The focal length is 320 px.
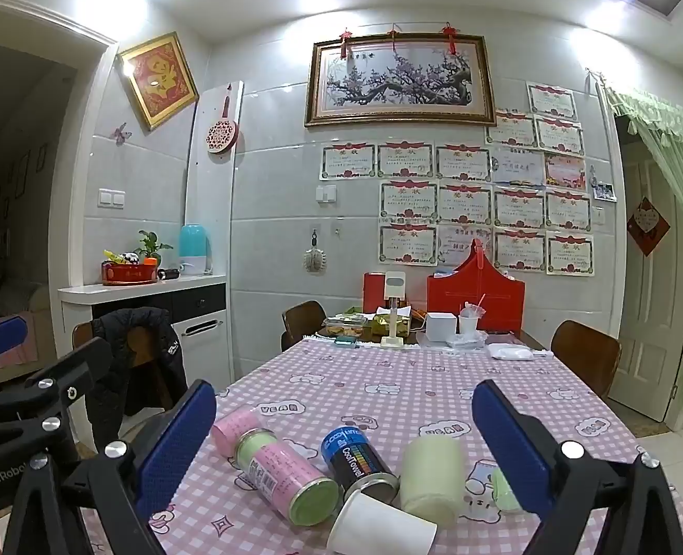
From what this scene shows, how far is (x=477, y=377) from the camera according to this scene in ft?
2.356

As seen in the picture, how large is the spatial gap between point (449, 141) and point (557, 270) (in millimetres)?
806

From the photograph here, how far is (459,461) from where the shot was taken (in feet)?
1.006

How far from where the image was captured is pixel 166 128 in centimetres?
151.5

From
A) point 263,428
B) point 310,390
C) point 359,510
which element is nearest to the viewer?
point 359,510

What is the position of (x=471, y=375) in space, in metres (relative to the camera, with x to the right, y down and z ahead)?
(0.325, 0.242, 0.733)

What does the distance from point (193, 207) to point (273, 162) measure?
56.4cm

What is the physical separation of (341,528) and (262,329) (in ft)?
5.093

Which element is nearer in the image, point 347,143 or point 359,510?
point 359,510

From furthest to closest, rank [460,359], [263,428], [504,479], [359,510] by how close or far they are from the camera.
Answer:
[460,359]
[263,428]
[504,479]
[359,510]

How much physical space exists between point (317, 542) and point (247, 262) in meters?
1.579

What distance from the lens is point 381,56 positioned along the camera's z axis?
4.666 ft

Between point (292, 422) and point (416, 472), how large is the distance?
0.913ft

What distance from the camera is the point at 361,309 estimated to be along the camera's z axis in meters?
1.536

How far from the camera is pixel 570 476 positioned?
52 mm

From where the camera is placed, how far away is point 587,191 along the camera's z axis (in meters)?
1.208

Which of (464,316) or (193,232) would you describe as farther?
(193,232)

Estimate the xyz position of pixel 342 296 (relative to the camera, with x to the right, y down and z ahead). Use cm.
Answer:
(0.3, 9.1, 157.5)

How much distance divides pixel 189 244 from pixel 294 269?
601 millimetres

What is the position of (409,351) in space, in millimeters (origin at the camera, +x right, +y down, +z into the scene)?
(204, 222, 932)

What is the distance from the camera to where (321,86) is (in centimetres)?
151.9

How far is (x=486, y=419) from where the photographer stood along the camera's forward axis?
96 millimetres

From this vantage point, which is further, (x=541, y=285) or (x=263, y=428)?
(x=541, y=285)
